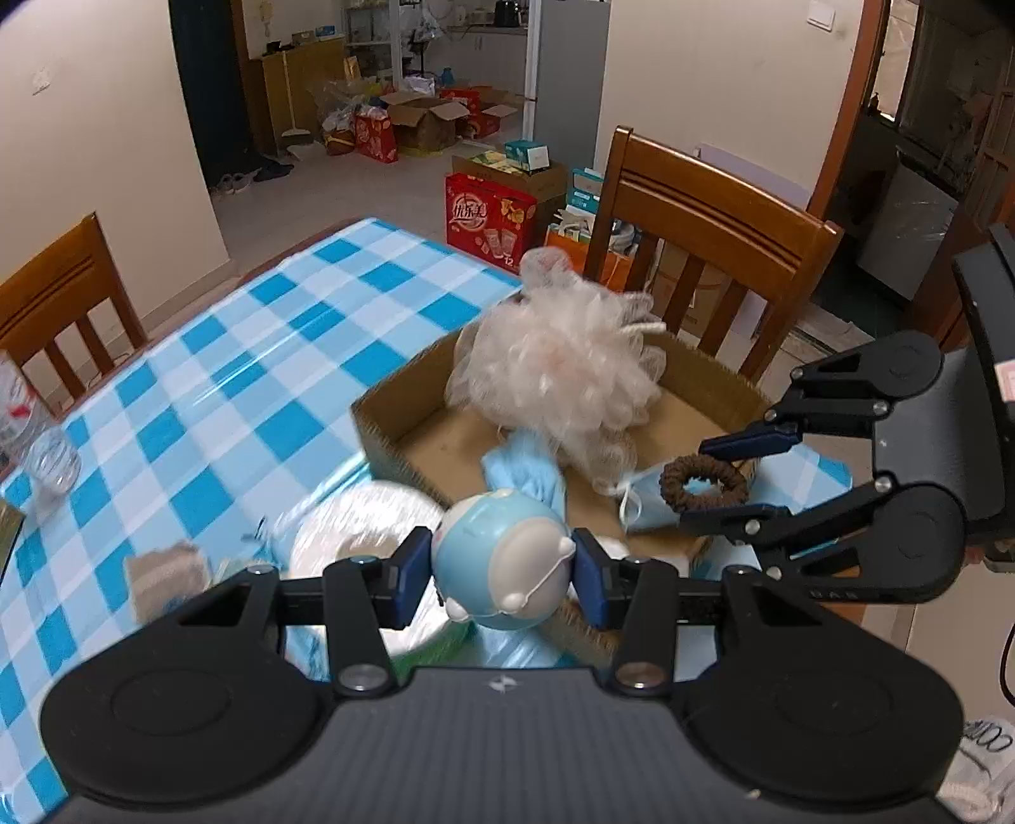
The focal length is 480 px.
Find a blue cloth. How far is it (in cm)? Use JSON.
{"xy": [527, 473], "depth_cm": 34.2}
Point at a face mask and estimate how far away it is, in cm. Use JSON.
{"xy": [641, 508], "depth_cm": 32.1}
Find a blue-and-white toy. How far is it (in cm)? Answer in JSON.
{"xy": [505, 558], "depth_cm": 12.5}
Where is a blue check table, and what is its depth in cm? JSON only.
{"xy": [191, 406], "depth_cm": 42.9}
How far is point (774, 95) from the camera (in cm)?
107.0
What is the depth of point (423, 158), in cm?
275.1
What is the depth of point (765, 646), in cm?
6.1
